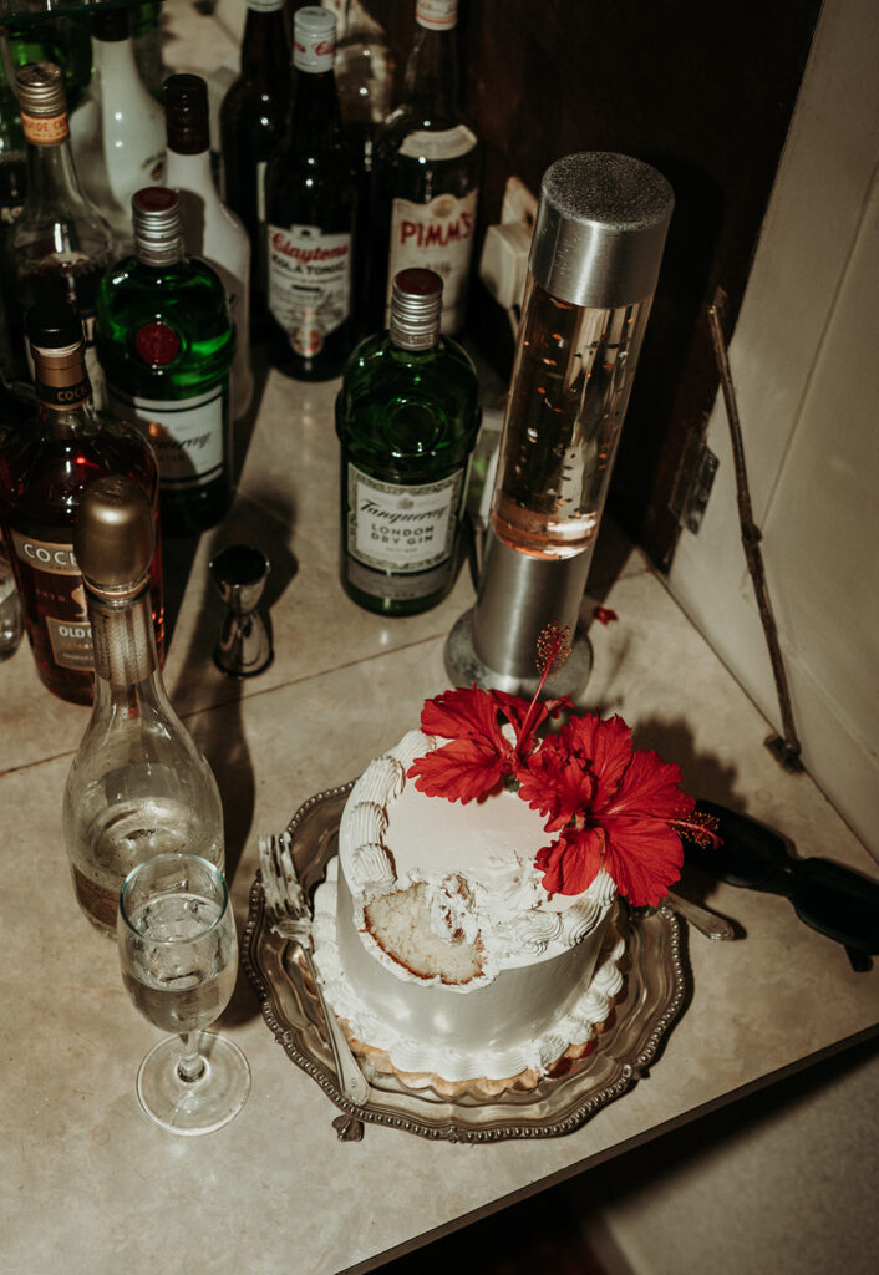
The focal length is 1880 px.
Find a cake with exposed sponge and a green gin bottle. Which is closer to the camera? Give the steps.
Cake with exposed sponge: at (489, 890), depth ≈ 106.7 cm
Green gin bottle: at (169, 362), depth ≈ 130.0 cm
Depths: 106.7 < 130.0
Answer: cake with exposed sponge
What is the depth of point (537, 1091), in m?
1.119
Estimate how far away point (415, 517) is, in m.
1.300
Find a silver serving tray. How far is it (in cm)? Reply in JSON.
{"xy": [463, 1115], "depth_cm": 110.4}
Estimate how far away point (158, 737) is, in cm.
117.2
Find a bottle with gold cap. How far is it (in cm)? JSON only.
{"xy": [130, 720], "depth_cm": 115.6}
